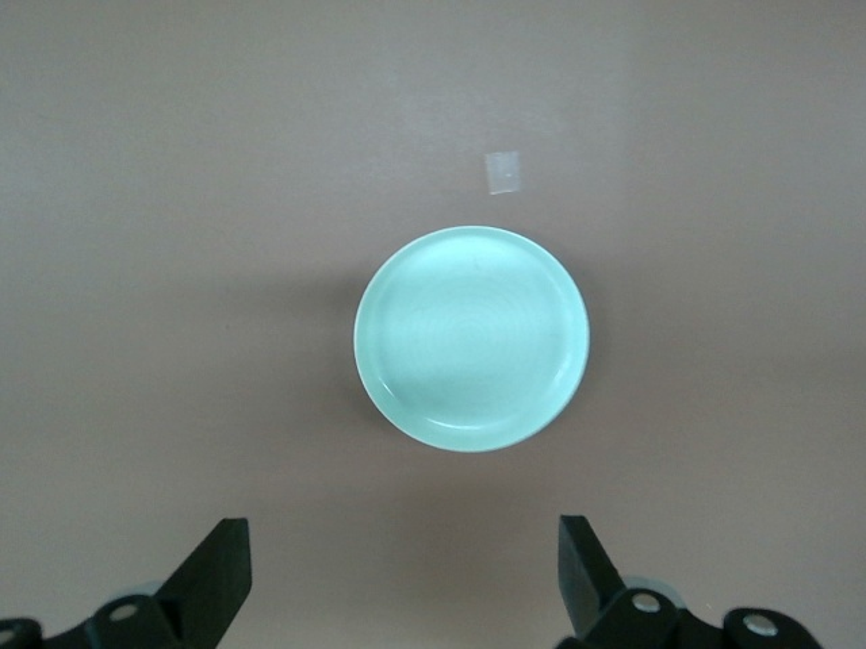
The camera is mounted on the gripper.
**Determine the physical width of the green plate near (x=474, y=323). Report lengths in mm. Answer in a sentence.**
Measured across, the green plate near (x=474, y=323) comes to 185 millimeters.

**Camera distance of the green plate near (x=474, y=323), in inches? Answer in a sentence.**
The range from the camera to the green plate near (x=474, y=323) is 16.7 inches.

